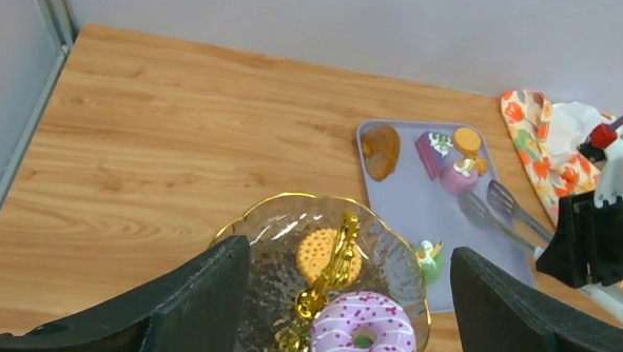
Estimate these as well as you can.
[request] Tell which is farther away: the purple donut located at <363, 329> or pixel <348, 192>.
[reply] pixel <348, 192>
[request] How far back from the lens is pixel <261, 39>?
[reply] approx. 73.3 centimetres
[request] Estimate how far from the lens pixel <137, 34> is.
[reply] approx. 73.4 centimetres
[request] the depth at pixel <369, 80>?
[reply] approx. 77.2 centimetres
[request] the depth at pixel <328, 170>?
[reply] approx. 66.0 centimetres
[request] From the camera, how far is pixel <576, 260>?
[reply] approx. 44.9 centimetres
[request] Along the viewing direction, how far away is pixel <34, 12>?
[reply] approx. 66.1 centimetres
